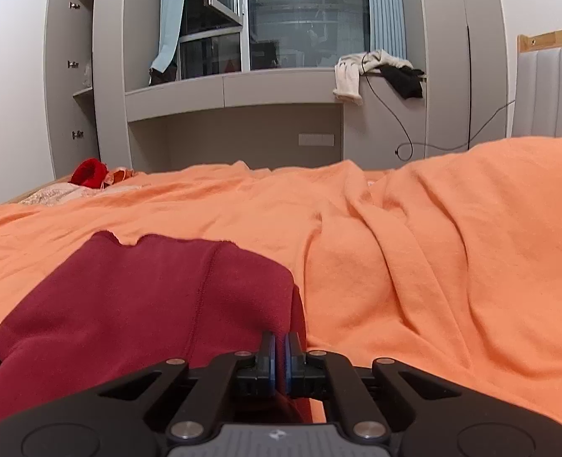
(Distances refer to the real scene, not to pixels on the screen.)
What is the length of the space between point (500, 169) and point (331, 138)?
75.91 inches

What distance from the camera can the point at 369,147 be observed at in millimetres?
1646

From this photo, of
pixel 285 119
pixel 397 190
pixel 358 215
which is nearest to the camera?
pixel 358 215

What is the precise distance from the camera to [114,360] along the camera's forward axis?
165 mm

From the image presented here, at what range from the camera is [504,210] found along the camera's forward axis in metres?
0.299

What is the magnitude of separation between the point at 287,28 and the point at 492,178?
244.4cm

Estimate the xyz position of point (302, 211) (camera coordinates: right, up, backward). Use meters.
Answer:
(0.030, 0.024, -0.452)

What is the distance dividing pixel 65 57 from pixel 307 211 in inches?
94.04

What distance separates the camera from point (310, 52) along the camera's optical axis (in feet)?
7.371

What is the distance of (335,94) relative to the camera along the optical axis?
1540 mm

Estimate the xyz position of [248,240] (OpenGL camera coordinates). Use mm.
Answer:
(-40, -14, -379)

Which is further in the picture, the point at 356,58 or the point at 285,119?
the point at 285,119

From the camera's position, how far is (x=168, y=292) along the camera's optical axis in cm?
22.0

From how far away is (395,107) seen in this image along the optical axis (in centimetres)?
154.2

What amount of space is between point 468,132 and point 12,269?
1.990 m

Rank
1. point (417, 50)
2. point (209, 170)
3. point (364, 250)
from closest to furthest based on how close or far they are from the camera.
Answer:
point (364, 250), point (209, 170), point (417, 50)

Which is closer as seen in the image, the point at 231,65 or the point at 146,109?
the point at 146,109

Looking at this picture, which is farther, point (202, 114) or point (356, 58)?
point (202, 114)

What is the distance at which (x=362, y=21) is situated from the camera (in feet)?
6.874

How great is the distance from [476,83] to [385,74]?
1.816 ft

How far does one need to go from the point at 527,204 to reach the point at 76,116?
258.9cm

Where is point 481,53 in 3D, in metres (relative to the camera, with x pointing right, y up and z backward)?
(1.143, 1.061, -1.322)

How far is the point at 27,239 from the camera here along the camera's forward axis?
462 millimetres
